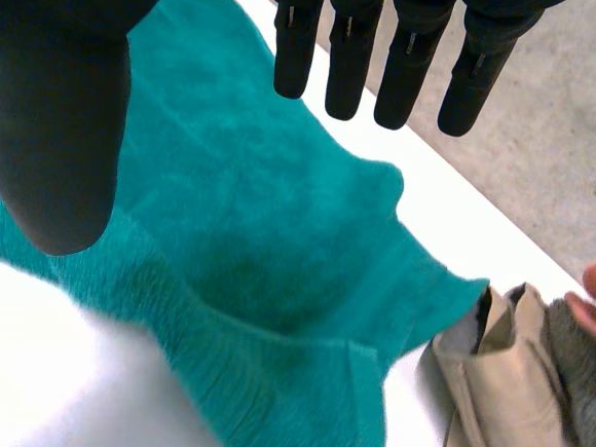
Camera-to-point 312,67 range, in meters? 0.603 m
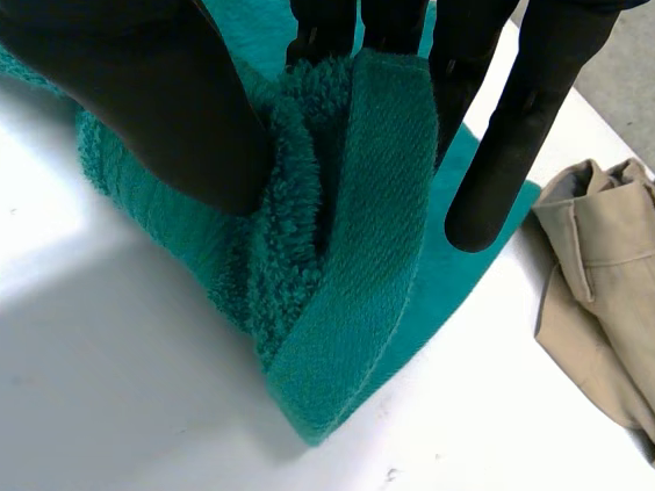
Camera-to-point 487,339 range, in meters? 0.230 m
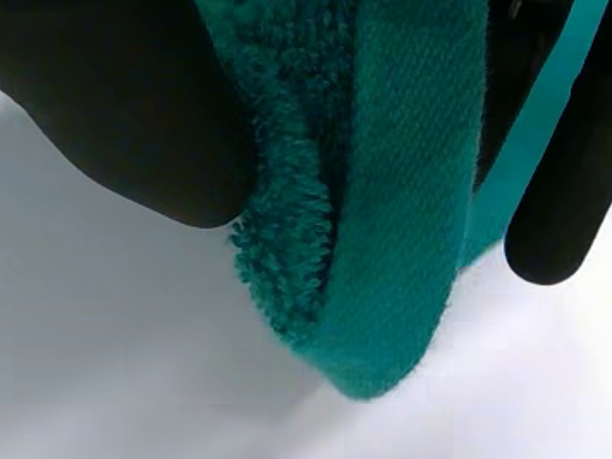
Camera-to-point 36,177 range, in meters? 0.183 m
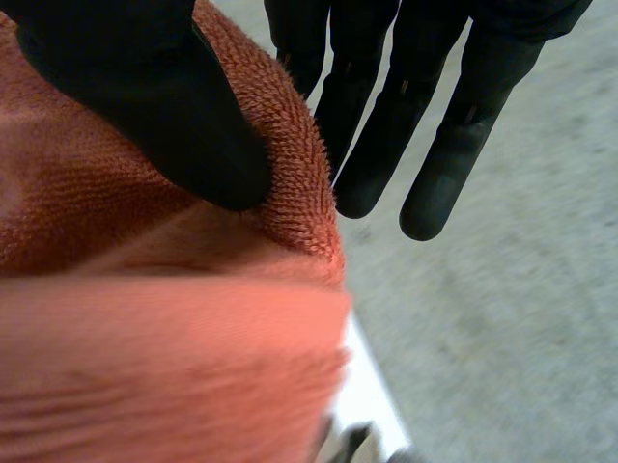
Camera-to-point 357,297 range, in meters? 0.606 m
